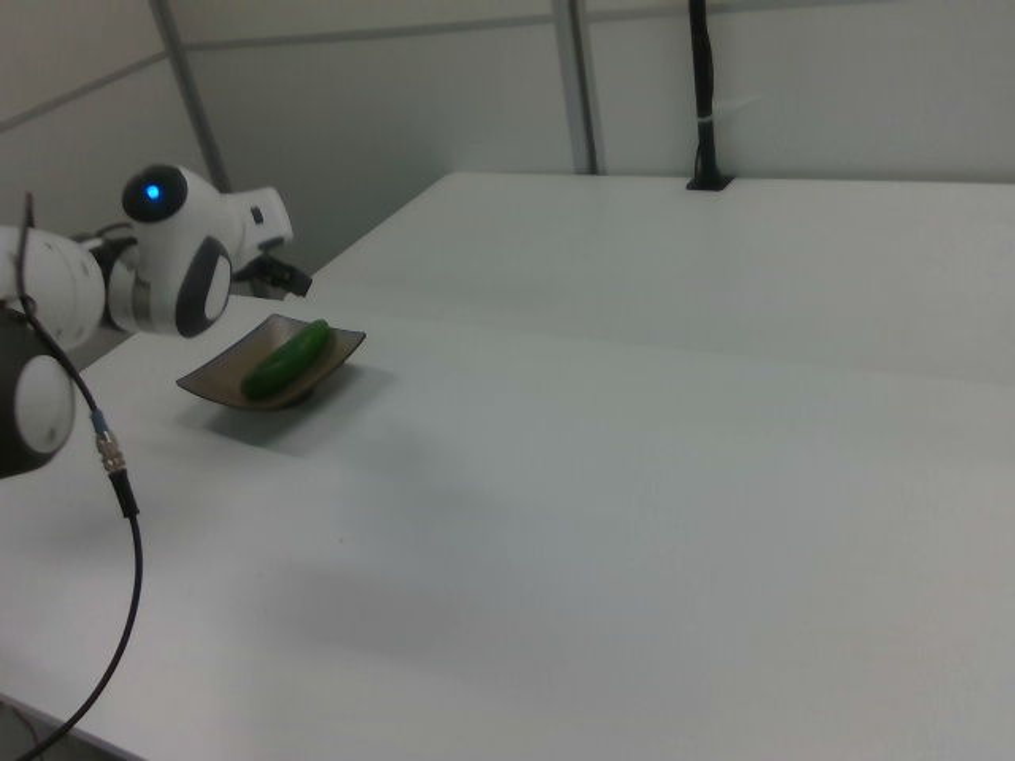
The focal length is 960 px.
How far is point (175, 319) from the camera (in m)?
1.019
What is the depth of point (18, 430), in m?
0.642
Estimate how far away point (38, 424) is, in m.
0.653
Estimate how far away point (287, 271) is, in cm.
122.5
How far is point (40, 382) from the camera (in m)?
0.656
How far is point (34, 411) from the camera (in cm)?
64.9
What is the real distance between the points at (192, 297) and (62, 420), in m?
0.362
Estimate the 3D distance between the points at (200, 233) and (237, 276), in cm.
16.6
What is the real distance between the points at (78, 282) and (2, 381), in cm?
18.1
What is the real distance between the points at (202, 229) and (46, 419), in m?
0.412
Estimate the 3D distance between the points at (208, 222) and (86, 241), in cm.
13.9
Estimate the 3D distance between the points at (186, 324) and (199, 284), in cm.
4.5
